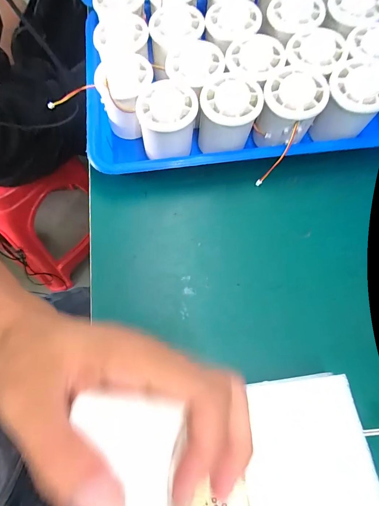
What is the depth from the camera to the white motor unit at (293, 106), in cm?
28.2
